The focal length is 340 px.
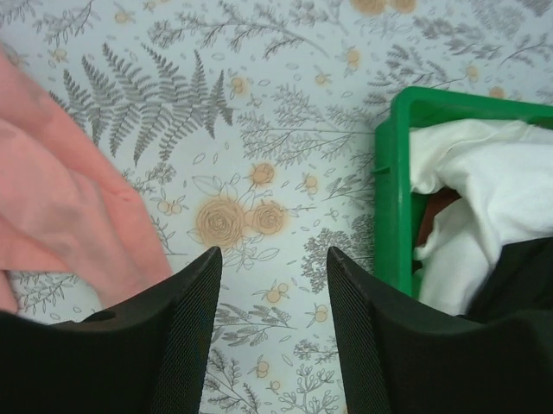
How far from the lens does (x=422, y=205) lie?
0.327m

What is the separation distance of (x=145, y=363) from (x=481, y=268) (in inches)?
10.48

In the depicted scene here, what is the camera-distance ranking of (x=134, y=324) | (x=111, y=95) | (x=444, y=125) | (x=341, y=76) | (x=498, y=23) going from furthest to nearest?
(x=498, y=23) > (x=341, y=76) > (x=444, y=125) > (x=111, y=95) > (x=134, y=324)

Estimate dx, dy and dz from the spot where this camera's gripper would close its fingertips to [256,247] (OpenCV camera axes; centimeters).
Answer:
(-1.6, 1.3, 14.4)

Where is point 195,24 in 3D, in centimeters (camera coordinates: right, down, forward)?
(-7.0, -16.2, 29.2)

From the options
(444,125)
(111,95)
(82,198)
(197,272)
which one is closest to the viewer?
(197,272)

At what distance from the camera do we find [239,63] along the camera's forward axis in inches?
11.78

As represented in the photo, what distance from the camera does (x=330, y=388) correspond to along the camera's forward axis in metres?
0.301

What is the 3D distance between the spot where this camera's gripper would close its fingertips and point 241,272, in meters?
0.146

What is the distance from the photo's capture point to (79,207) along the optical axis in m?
0.215

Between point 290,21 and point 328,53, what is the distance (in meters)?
0.046

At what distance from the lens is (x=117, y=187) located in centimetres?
26.8

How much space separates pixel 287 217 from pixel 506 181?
0.586ft

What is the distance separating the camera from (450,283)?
10.20 inches

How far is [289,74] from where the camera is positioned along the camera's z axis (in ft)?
1.017

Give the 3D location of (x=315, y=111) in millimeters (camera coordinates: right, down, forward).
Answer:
(36, -92, 314)

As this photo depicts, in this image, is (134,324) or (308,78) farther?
(308,78)

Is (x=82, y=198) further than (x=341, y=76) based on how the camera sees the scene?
No

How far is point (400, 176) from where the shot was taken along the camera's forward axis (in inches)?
10.19

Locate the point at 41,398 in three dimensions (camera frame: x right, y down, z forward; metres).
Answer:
(-0.029, 0.023, 0.041)

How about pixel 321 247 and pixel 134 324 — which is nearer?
pixel 134 324

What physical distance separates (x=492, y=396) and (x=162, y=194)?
0.268 meters

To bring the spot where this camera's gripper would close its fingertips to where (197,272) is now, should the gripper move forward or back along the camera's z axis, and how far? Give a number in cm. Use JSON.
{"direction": "back", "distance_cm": 3.9}

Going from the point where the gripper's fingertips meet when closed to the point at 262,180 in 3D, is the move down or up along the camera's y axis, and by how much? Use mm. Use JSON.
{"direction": "up", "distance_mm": 45}

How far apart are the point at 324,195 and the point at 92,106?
0.207m

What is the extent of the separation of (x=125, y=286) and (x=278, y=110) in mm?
194

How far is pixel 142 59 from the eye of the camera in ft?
0.918
